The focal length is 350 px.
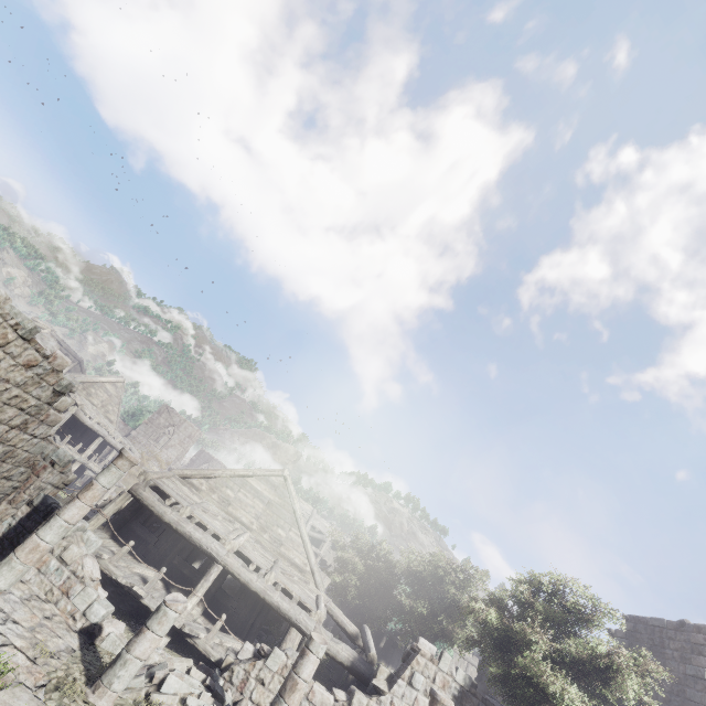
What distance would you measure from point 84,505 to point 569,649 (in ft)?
51.9

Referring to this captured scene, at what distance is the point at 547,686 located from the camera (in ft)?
36.1

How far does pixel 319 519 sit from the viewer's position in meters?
36.3

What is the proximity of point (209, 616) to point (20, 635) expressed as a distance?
7.53m

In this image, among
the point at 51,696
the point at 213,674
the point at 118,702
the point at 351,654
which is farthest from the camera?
the point at 351,654

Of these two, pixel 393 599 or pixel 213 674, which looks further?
pixel 393 599

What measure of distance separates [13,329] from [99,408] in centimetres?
2634

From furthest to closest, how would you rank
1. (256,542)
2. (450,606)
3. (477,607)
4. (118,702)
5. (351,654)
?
(450,606), (256,542), (477,607), (351,654), (118,702)

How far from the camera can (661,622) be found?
664 inches

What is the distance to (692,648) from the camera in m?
15.3

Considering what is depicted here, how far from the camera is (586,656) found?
39.2ft

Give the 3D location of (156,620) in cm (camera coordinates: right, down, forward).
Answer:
(-458, 622, 820)

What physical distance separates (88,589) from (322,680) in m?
12.5

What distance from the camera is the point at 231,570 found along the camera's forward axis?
13.0m

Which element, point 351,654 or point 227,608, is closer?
point 351,654

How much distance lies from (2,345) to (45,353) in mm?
949

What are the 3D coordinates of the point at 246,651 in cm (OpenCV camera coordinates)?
(-319, 894, 1057)

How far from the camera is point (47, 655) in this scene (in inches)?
309

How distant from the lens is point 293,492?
1697 cm

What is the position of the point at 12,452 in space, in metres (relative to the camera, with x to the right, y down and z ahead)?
(-9.06, 2.66, 9.40)

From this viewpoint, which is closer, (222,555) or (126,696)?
(126,696)

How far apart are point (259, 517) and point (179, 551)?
3388 millimetres

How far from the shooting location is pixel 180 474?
16.4m
